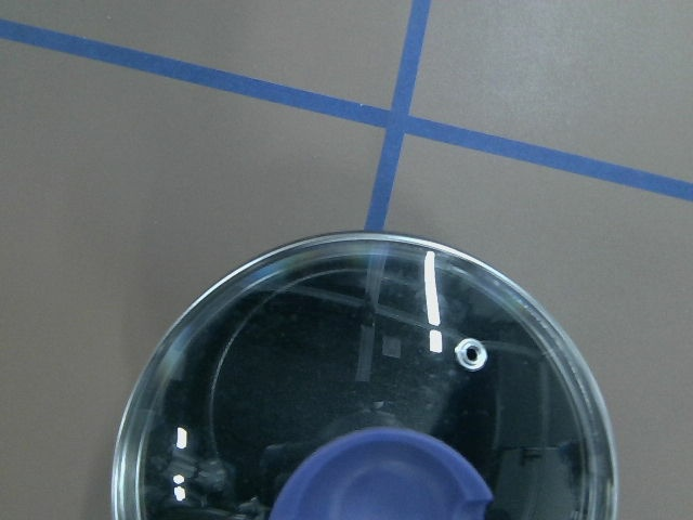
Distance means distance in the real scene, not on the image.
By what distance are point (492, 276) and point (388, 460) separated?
0.105 m

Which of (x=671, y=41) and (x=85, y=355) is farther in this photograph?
(x=671, y=41)

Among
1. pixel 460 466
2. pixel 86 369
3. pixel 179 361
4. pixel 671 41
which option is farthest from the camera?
pixel 671 41

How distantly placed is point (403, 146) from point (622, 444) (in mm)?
201

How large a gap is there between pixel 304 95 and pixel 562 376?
0.190 m

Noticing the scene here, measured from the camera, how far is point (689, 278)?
10.90 inches

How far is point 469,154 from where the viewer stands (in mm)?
273

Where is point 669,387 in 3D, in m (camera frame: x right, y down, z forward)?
(0.177, 0.069, 0.275)

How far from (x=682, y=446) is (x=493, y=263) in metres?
0.145

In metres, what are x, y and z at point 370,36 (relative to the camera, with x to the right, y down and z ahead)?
(0.013, -0.123, 0.273)

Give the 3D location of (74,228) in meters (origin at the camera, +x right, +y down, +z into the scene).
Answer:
(-0.142, -0.018, 0.262)

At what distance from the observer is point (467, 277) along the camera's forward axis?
0.224m

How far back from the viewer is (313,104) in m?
0.270

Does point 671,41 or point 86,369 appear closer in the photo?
point 86,369

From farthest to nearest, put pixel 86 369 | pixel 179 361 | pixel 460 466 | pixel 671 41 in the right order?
pixel 671 41 → pixel 86 369 → pixel 179 361 → pixel 460 466

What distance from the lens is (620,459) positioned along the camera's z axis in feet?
0.892

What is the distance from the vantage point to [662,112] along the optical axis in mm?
279

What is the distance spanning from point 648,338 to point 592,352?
0.106ft

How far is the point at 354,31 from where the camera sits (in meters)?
0.273

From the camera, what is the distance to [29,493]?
25.6cm

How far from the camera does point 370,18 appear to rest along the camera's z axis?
27.3 cm

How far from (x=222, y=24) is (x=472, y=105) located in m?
0.142
